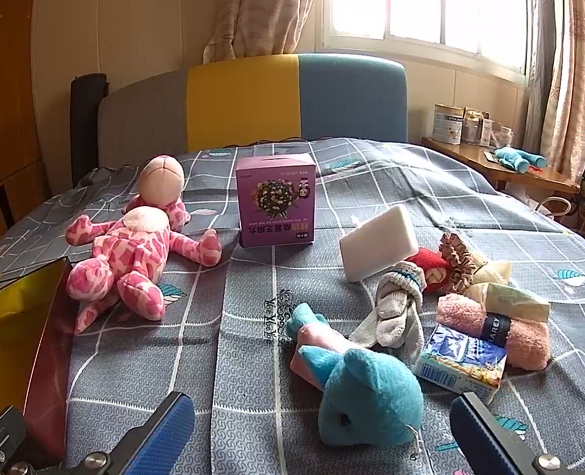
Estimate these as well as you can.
### How far back from the lens is the purple carton? No need to be exact.
42 centimetres.

### Farther one, the spot at <138, 467> or the spot at <298, 391>?
The spot at <298, 391>.

### Depth to the spot at <354, 304>, please. No need to be exact.
33 centimetres.

### Which has more distance from the camera: the spot at <106, 368> or the white sponge block?
The white sponge block.

### Locate a desk with one point.
<497, 168>

